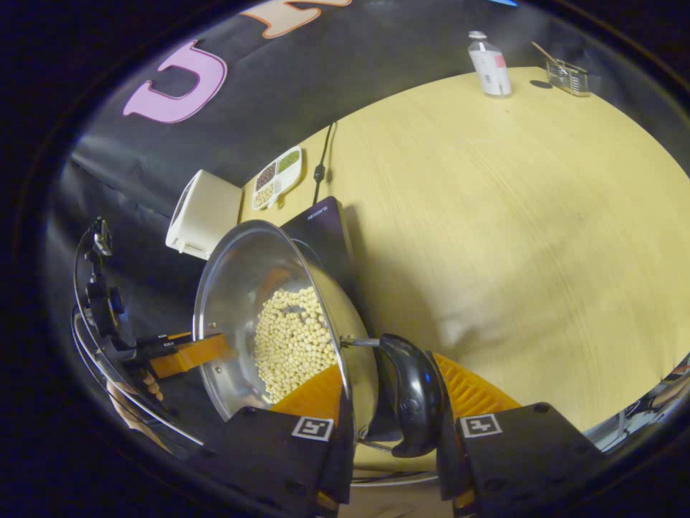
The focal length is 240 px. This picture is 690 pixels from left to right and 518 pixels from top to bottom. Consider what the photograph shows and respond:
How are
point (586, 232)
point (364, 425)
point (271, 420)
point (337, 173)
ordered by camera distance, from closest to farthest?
1. point (271, 420)
2. point (364, 425)
3. point (586, 232)
4. point (337, 173)

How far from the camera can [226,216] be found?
0.523 metres

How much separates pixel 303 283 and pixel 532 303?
23.9cm

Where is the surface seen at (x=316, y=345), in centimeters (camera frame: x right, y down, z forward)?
(-3.1, 9.6, 21.4)

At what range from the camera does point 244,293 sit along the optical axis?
26.9cm

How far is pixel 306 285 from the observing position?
235 mm

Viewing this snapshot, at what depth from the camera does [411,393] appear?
3.26 inches

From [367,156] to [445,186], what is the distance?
17.1cm

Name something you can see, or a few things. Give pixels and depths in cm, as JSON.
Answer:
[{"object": "pot", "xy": [239, 273], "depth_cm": 25.7}, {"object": "cooktop", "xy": [322, 223], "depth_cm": 29.5}]

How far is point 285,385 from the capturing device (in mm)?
230

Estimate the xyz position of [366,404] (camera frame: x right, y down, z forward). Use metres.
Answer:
(0.007, 0.091, 0.104)

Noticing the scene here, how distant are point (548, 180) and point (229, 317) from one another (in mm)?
458

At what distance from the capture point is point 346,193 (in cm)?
36.5

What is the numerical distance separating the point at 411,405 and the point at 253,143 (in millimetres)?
631

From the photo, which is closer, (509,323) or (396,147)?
(509,323)

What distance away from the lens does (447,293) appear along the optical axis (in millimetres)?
229

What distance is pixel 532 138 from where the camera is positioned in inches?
8.25

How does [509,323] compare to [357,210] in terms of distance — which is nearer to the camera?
[509,323]
